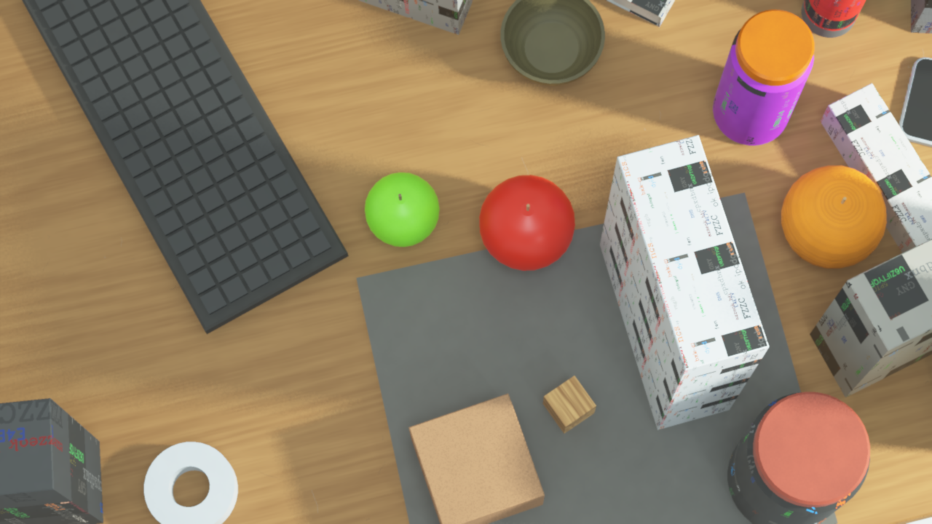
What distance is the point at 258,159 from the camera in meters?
1.494

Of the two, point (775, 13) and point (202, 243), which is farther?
point (202, 243)

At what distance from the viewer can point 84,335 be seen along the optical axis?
147.2 centimetres

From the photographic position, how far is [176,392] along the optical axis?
1.458m

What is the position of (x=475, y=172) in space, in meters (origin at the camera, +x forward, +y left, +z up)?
(1.505, -0.007, 0.073)

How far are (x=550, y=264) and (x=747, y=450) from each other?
25.0 cm

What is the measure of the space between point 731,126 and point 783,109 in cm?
6.1

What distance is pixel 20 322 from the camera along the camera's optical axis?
4.840 ft

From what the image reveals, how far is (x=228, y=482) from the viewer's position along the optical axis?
4.653 feet

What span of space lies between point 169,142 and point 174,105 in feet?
0.105

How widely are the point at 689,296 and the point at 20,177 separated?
0.589 m

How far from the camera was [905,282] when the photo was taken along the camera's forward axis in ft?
4.283

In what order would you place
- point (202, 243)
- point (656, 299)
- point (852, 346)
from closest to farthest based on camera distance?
point (656, 299) < point (852, 346) < point (202, 243)

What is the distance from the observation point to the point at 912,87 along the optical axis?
1.512m

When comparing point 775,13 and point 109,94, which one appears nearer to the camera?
point 775,13

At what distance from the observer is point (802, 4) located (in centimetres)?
153.8

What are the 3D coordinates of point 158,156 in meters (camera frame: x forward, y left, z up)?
(1.495, 0.251, 0.086)
